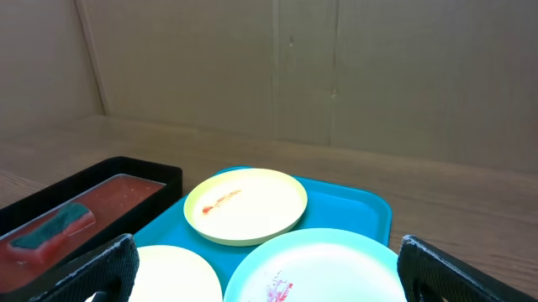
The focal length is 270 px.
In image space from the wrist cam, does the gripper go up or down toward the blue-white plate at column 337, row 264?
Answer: Down in the wrist-cam view.
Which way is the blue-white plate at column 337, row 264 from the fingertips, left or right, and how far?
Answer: For the blue-white plate at column 337, row 264: 8 cm right.
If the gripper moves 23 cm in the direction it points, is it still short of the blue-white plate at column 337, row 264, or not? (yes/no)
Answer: no
